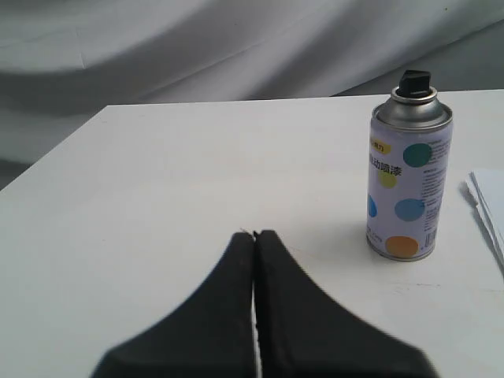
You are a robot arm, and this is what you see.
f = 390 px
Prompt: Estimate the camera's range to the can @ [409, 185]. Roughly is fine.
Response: 30 cm

